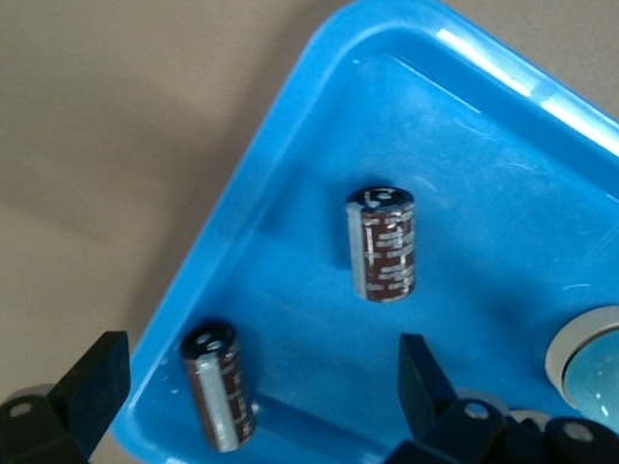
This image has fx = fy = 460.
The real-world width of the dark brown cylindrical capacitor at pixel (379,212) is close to 1 in.
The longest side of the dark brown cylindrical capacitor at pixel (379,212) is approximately 2 in.
